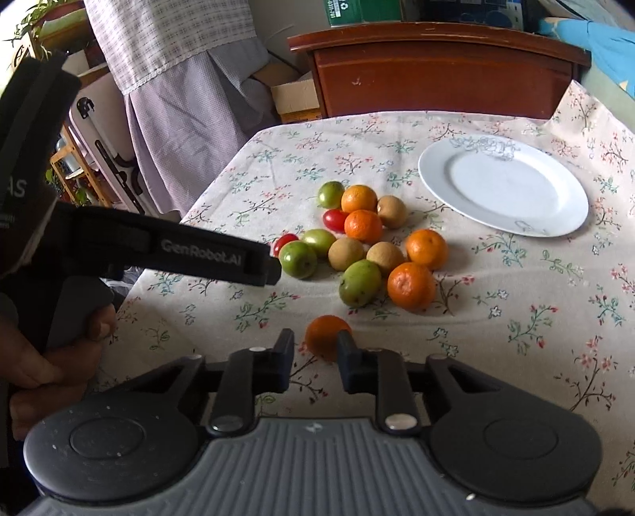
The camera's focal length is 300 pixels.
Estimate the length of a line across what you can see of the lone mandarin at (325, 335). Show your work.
Real size ≈ 2.8 cm
Endpoints: (314, 355), (337, 316)
Size in the image = √((337 - 314)² + (355 - 316)²) = 45 px
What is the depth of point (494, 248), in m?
0.215
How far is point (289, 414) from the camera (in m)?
0.165
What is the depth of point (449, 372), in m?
0.076
